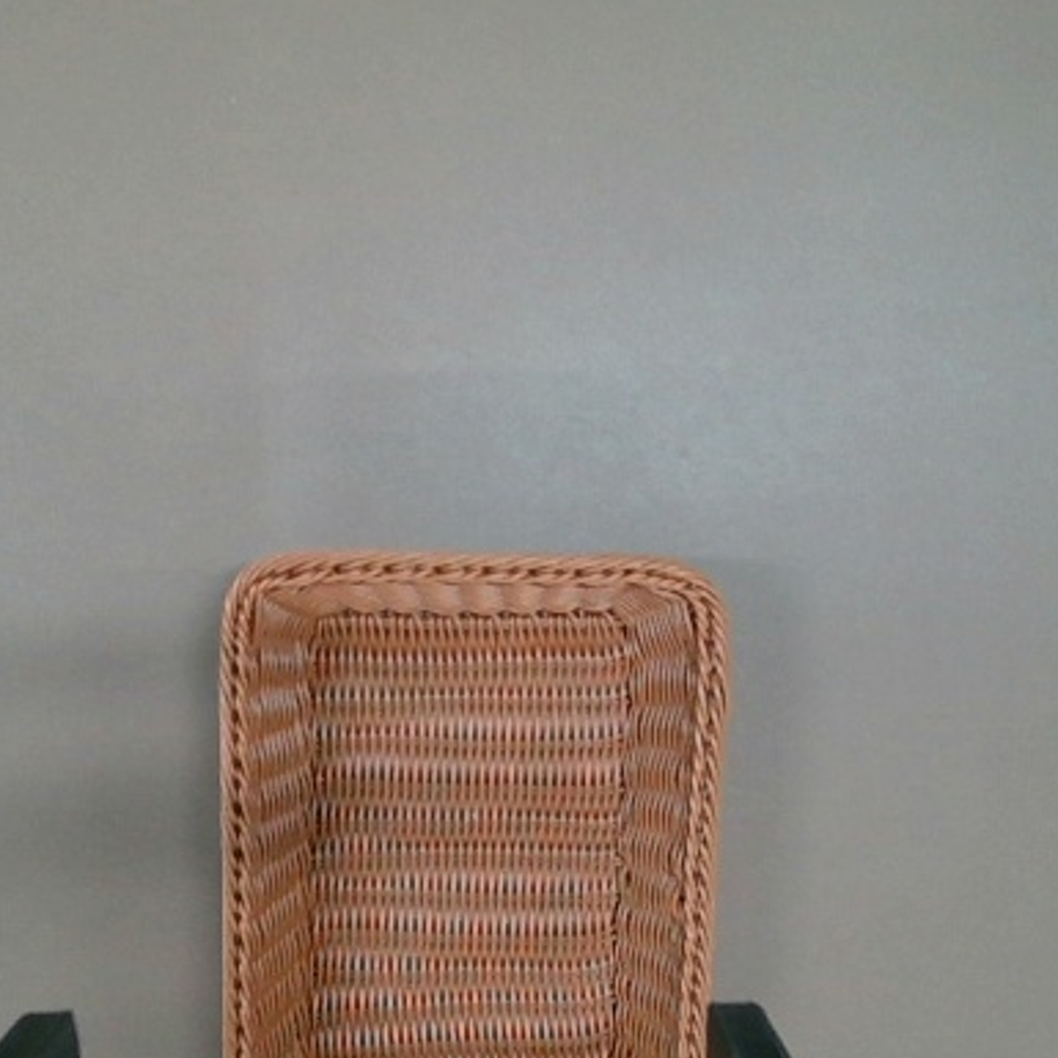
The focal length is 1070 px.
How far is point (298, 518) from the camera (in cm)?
56.4
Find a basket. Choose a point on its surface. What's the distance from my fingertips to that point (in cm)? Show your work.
Where the fingertips would meet: pixel (395, 1026), depth ≈ 16.4 cm
Basket: pixel (474, 743), depth ≈ 57.8 cm
Forward = object depth − fingertip depth = 57.8 − 16.4 = 41.4 cm
Right of the fingertips ≈ 1.5 cm
Down from the fingertips ≈ -0.3 cm
Distance = √(forward² + right² + down²) = √(41.4² + 1.5² + (-0.3)²) = 41.4 cm
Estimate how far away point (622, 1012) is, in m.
0.59
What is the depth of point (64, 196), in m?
0.55
